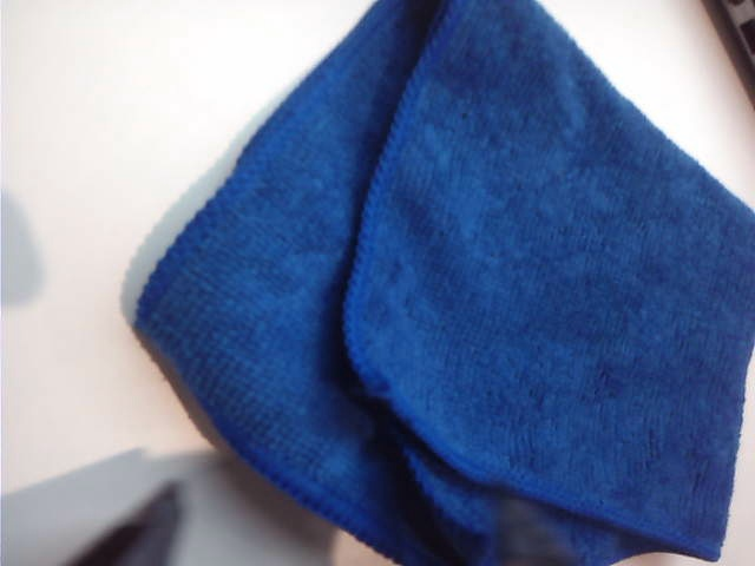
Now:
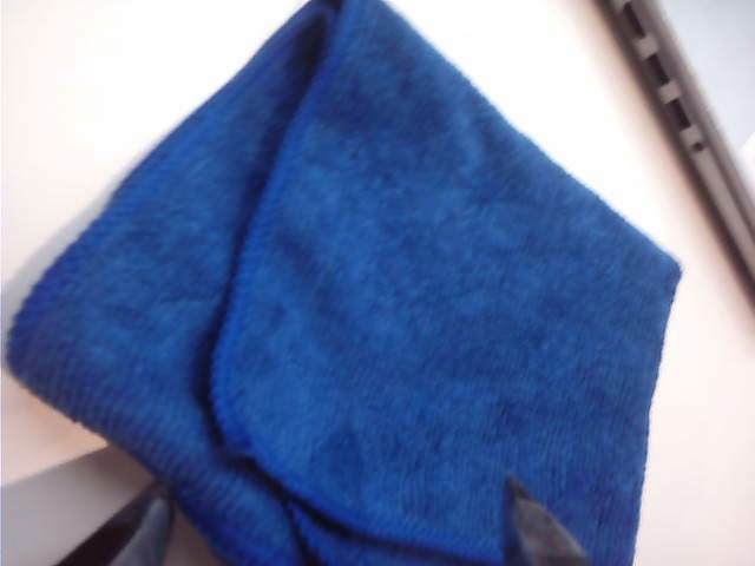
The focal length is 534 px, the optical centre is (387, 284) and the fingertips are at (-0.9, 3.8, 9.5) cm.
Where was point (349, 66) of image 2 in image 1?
[466, 25]
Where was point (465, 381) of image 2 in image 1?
[565, 343]
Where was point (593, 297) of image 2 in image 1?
[692, 264]
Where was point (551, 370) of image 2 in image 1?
[649, 336]
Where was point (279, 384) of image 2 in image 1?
[398, 336]
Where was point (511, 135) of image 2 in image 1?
[614, 97]
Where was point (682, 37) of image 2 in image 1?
out of view
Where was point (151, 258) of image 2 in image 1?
[282, 213]
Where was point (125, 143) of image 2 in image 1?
[246, 103]
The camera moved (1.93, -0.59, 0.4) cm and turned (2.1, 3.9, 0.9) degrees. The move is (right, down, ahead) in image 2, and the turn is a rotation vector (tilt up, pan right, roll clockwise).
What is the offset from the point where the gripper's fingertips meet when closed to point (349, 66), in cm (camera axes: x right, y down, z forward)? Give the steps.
Same point in image 1: (466, 25)
Lens distortion: small
Without the rotation = (466, 25) rotated by (-2.1, -3.9, -0.9) degrees = (424, 50)
Disparity in x = 424 - 349 = 75 px
Pixels from centre = 424 - 387 = 37 px
Depth = (focal length × move right - pixels from centre × move ahead) / disparity = (534 × 1.93 - 37 × 0.4) / 75 = (1030.62 - 14.8) / 75 = 1015.82 / 75 = 13.5 cm
Right of the camera = (x - centre x) × depth / focal length = (349 - 387) × 13.5 / 534 = -1.0 cm
Down from the camera = (y - centre y) × depth / focal length = (66 - 284) × 13.5 / 534 = -5.5 cm
Offset = (right, down, depth) - fingertips = (-1.0, -5.5, 13.5) - (-0.9, 3.8, 9.5) = (-0.1, -9.3, 4.0) cm
Between the fingers? no
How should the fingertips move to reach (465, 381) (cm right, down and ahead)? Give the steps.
Same point in image 1: (565, 343)
Lens distortion: small
Without the rotation = (565, 343) rotated by (-2.1, -3.9, -0.9) degrees = (527, 359)
Disparity in x = 527 - 465 = 62 px
Pixels from centre = 527 - 387 = 140 px
Depth = (focal length × move right - pixels from centre × move ahead) / disparity = (534 × 1.93 - 140 × 0.4) / 62 = (1030.62 - 56) / 62 = 974.62 / 62 = 15.7 cm
Right of the camera = (x - centre x) × depth / focal length = (465 - 387) × 15.7 / 534 = 2.3 cm
Down from the camera = (y - centre y) × depth / focal length = (381 - 284) × 15.7 / 534 = 2.9 cm
Offset = (right, down, depth) - fingertips = (2.3, 2.9, 15.7) - (-0.9, 3.8, 9.5) = (3.2, -0.9, 6.2) cm
Between the fingers? no
